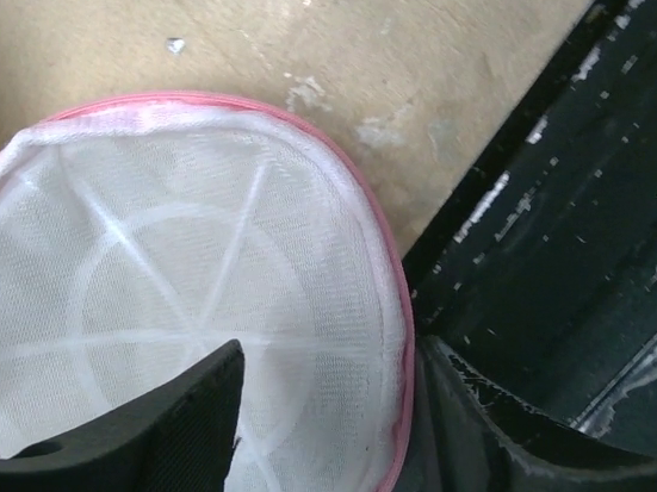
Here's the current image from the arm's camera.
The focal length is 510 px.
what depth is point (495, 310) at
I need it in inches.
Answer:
5.6 in
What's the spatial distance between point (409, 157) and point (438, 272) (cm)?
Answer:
3.4 cm
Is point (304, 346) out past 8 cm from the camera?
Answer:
yes
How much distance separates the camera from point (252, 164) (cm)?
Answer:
15.3 cm
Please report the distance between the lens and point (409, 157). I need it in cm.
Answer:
14.8 cm
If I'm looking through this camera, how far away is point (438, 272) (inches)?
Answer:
5.8 in
